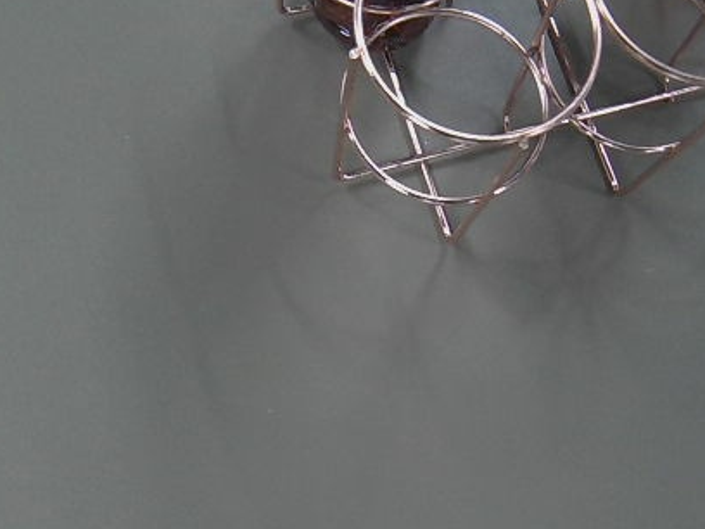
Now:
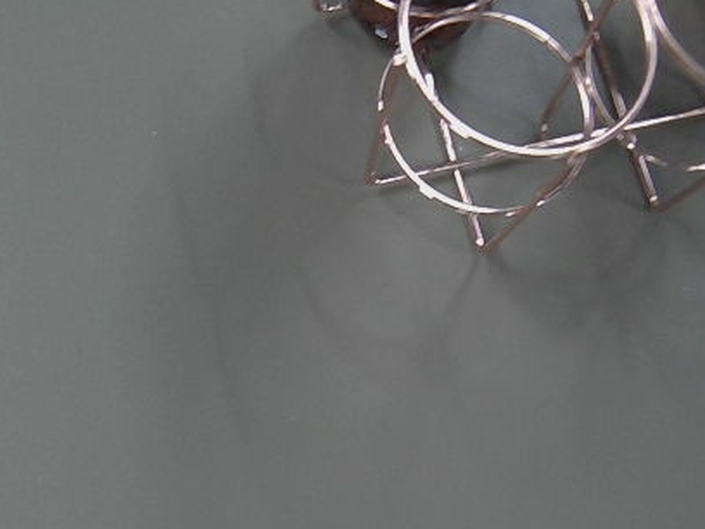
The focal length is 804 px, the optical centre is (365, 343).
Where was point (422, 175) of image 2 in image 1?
[388, 169]
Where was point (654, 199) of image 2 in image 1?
[614, 184]
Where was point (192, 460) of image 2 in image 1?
[174, 453]
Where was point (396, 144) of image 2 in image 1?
[359, 138]
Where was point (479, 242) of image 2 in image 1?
[446, 232]
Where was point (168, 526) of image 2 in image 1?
[153, 518]
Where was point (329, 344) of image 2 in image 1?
[304, 336]
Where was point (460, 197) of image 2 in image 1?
[426, 189]
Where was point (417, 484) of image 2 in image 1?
[394, 469]
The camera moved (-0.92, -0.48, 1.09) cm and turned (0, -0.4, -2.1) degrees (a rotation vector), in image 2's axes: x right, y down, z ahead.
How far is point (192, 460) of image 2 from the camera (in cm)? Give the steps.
Match in image 1: (174, 453)
Lens distortion: small
With the camera's turn undone = (174, 453) rotated by (0, 0.4, 2.1) degrees = (176, 446)
Disparity in x = 176 - 192 = -16 px
Pixels from centre = 176 - 365 = -189 px
Depth = (focal length * move right - pixels from centre * move ahead) / disparity = (804 * (-0.92) - (-189) * 1.09) / (-16) = (-739.68 - (-206.01)) / (-16) = -533.67 / (-16) = 33.4 cm
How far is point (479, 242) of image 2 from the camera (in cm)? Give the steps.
Match in image 1: (446, 232)
Lens distortion: small
With the camera's turn undone = (446, 232) rotated by (0, 0.4, 2.1) degrees = (456, 235)
Disparity in x = 456 - 479 = -23 px
Pixels from centre = 456 - 365 = 91 px
Depth = (focal length * move right - pixels from centre * move ahead) / disparity = (804 * (-0.92) - 91 * 1.09) / (-23) = (-739.68 - 99.19) / (-23) = -838.87 / (-23) = 36.5 cm
